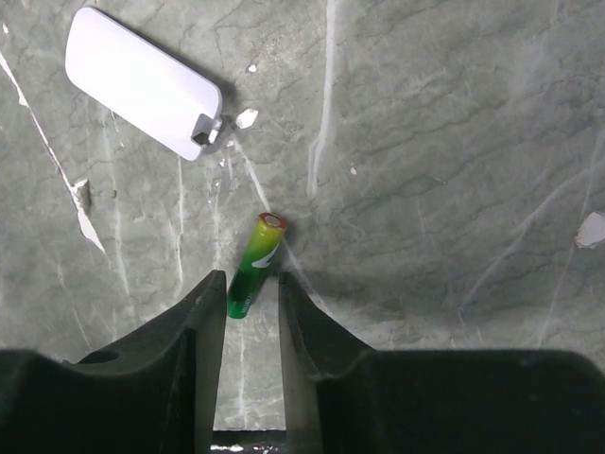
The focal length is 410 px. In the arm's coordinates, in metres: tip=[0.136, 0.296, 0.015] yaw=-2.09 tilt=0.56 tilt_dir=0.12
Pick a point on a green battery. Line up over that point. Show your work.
Green battery: pixel (271, 224)
Where the gripper would land: (250, 276)
Error right in the picture ≈ 0.008 m
Error up in the picture ≈ 0.022 m
Picture right, in the arm's axes = (cos(yaw), sin(yaw)) = (cos(-2.09), sin(-2.09)) = (-0.496, -0.868)
Picture up, in the arm's axes = (-sin(yaw), cos(yaw)) = (0.868, -0.496)
Move = error right * picture right + error up * picture up = 0.008 * (-0.496, -0.868) + 0.022 * (0.868, -0.496) = (0.015, -0.018) m
Goal = tip + move = (0.136, 0.296) + (0.015, -0.018) = (0.151, 0.278) m
Distance to move = sqrt(0.015^2 + (-0.018)^2) = 0.023 m
Already lined up (within 0.02 m)? 0.023 >= 0.02, so no
